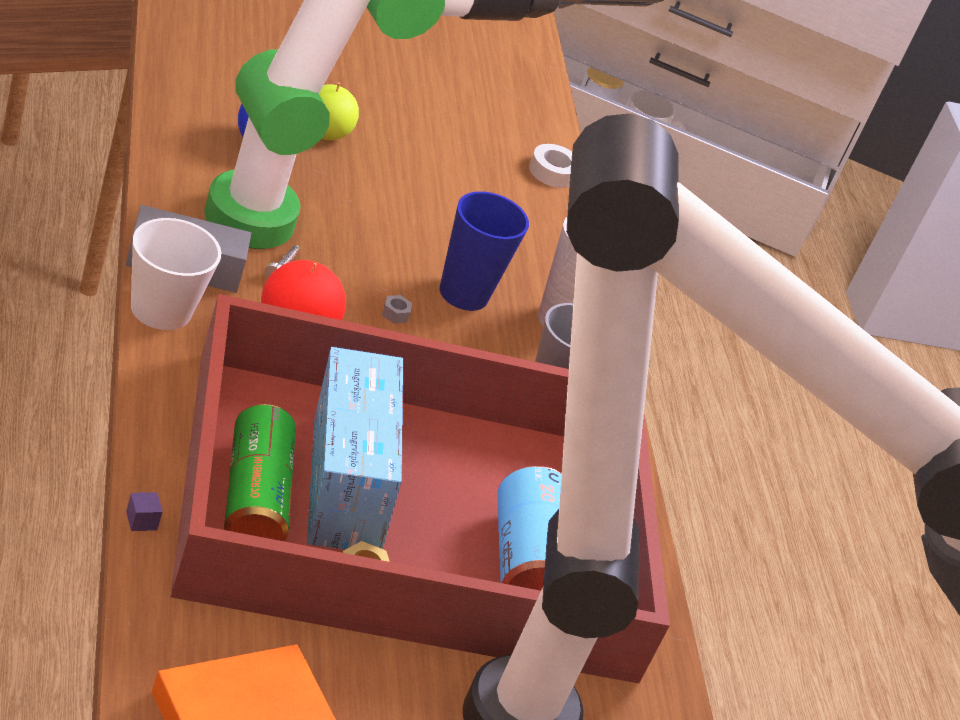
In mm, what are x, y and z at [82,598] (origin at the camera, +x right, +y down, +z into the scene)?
(-526, 316, 2714)

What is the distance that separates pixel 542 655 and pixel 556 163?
84.3 cm

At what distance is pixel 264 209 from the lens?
2004 mm

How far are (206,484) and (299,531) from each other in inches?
4.86

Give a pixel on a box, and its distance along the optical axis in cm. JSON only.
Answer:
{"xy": [356, 450], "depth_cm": 170.2}

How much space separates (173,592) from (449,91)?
2.866 ft

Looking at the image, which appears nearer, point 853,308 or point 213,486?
point 213,486

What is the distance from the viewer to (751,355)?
3.559 m

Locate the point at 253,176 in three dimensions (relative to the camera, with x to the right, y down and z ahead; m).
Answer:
(-0.219, -0.177, 1.978)

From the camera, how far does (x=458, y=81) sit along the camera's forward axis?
2.355 meters

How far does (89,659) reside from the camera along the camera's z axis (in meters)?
2.641

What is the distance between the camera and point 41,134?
11.277 ft

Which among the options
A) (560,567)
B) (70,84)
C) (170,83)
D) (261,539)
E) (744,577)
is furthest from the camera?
(70,84)

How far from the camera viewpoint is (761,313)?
132.3cm

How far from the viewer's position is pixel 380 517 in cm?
171.2

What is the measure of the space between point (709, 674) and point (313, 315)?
1301 millimetres

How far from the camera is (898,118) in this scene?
408.0 cm

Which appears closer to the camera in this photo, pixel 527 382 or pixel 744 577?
pixel 527 382
